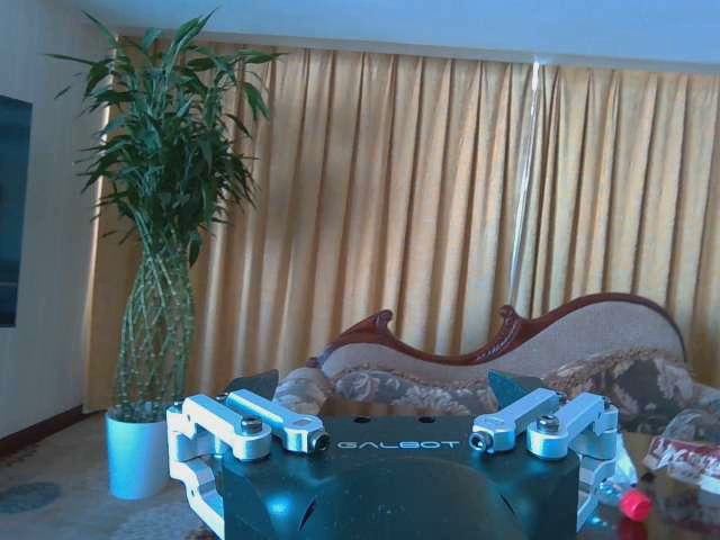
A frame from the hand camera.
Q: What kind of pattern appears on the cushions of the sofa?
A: A floral pattern
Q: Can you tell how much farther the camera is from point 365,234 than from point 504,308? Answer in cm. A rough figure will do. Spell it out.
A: fifty-six centimetres
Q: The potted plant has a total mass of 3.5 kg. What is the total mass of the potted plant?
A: The total mass of the potted plant is 3.5 kg.
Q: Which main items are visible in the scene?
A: The scene contains a tall potted plant, curtains, a sofa, a robotic gripper and a table with some items on it.
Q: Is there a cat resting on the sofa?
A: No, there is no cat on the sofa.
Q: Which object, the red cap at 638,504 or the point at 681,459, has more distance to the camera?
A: the point at 681,459
